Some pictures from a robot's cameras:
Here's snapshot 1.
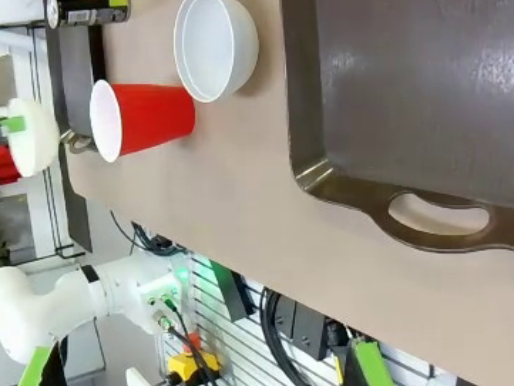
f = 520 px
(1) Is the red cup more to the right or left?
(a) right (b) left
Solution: (b) left
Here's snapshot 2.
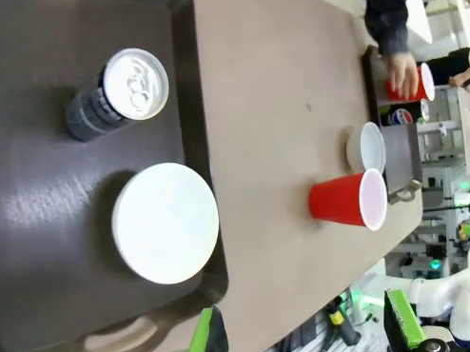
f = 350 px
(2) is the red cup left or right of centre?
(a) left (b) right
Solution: (b) right
